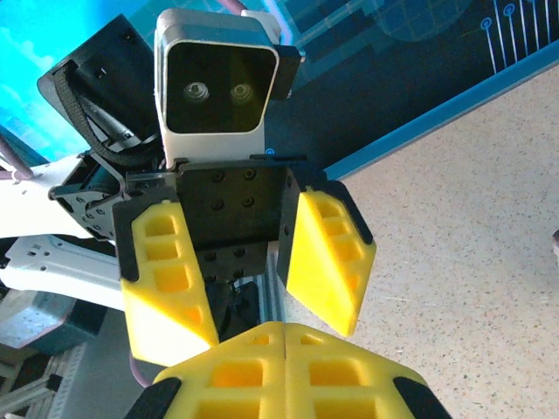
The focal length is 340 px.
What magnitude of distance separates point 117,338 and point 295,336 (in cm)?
75.2

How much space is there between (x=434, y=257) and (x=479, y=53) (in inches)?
15.86

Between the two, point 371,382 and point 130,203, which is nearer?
point 371,382

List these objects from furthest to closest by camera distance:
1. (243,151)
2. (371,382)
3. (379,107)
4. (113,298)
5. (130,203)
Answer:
1. (379,107)
2. (113,298)
3. (243,151)
4. (130,203)
5. (371,382)

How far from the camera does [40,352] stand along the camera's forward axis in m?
0.831

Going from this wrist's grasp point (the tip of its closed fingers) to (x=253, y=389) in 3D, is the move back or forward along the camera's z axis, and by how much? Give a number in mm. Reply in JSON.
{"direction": "back", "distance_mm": 33}

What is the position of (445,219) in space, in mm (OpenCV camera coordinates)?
(228, 9, 473)

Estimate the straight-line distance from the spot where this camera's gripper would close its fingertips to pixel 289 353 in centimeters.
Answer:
2.1

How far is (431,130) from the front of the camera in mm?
610

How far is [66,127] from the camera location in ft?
1.992

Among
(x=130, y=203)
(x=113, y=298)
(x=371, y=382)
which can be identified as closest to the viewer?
(x=371, y=382)

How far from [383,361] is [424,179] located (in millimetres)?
523

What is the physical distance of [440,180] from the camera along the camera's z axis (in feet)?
1.712

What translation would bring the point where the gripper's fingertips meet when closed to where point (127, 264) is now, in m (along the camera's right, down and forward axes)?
(-0.053, -0.017, 0.021)

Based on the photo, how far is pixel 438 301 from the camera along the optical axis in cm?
40.4

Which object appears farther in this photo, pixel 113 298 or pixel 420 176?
pixel 420 176

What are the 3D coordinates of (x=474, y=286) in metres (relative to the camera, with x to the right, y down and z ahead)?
(0.225, 0.086, 0.393)

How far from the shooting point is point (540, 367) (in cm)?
31.6

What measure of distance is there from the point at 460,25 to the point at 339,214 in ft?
1.918

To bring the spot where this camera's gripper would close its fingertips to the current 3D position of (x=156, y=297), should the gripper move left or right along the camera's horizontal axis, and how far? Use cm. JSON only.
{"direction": "left", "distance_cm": 4.1}

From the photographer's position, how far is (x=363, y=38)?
22.35 inches

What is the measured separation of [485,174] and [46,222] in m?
0.535

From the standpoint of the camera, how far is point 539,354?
32.2 centimetres

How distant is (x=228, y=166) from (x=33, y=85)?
1.912 feet

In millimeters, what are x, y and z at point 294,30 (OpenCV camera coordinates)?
(23, -297, 552)

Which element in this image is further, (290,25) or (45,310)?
(45,310)

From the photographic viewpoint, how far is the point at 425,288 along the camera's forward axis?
1.394 ft
